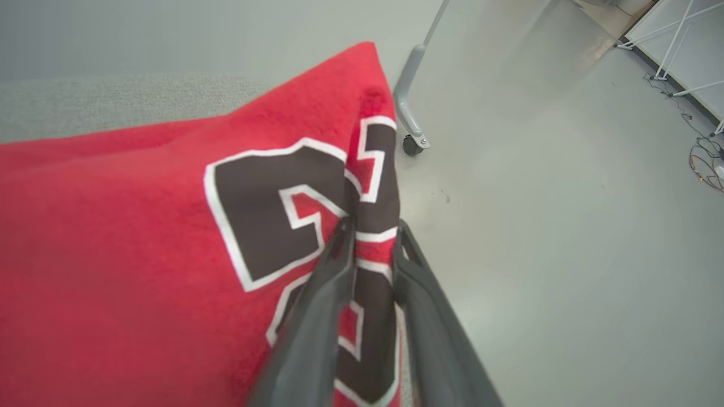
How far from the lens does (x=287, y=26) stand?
0.53 meters

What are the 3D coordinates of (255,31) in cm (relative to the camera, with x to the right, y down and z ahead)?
(-20.5, -32.2, 51.2)

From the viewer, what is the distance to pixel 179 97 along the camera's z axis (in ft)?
0.83

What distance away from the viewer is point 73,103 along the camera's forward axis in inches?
8.42

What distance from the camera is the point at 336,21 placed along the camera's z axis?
0.56 m

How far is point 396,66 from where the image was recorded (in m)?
0.74

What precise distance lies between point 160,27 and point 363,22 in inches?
15.02

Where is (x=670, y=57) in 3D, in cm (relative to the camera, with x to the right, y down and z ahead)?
(240.5, -115.5, 205.2)

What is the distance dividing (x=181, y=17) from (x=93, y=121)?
0.35 metres

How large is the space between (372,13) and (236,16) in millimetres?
275

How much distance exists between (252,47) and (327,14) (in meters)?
0.16

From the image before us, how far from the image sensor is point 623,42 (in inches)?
91.23

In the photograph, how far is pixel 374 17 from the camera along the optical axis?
1.942 feet

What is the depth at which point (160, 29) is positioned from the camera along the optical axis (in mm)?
439

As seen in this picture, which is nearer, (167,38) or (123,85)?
(123,85)

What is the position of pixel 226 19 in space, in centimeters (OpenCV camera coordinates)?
(-24.1, -32.2, 47.3)

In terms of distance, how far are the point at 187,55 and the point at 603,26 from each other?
11.553ft

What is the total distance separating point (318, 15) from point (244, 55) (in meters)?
0.17

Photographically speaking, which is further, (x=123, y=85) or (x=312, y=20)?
(x=312, y=20)

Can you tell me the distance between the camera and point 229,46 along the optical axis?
0.51 metres
